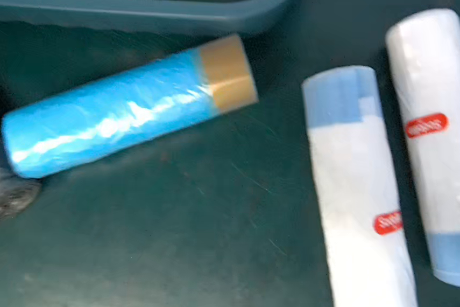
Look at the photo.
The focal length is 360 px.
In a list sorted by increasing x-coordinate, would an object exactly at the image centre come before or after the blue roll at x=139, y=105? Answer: after
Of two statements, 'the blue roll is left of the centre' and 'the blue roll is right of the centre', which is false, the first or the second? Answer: the second
